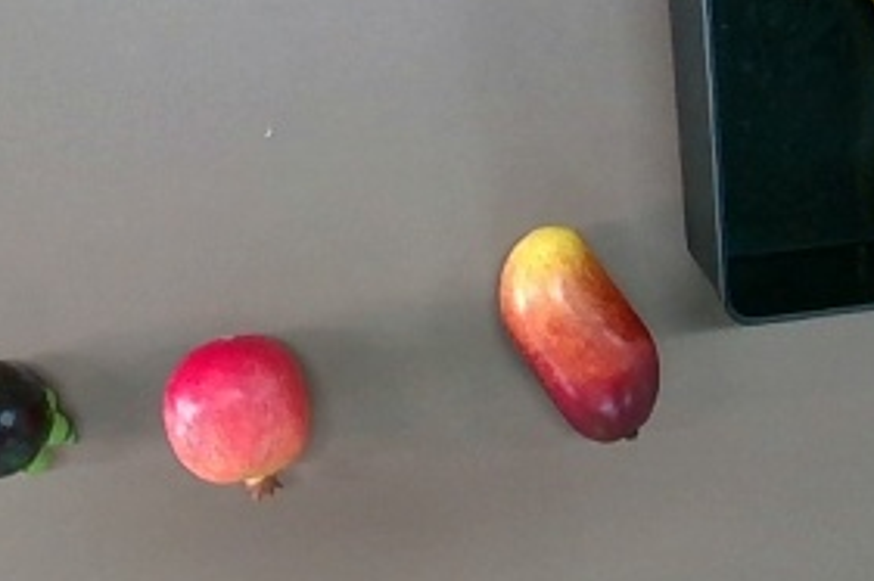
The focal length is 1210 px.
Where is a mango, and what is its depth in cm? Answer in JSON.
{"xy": [576, 333], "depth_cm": 61.8}
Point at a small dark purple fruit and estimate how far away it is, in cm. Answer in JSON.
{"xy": [1, 424], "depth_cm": 62.3}
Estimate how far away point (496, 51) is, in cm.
64.0
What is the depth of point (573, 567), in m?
0.70
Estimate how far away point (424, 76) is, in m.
0.64
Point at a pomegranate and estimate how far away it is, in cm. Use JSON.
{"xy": [237, 414], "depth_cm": 61.1}
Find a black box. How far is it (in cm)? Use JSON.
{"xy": [698, 54], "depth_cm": 57.8}
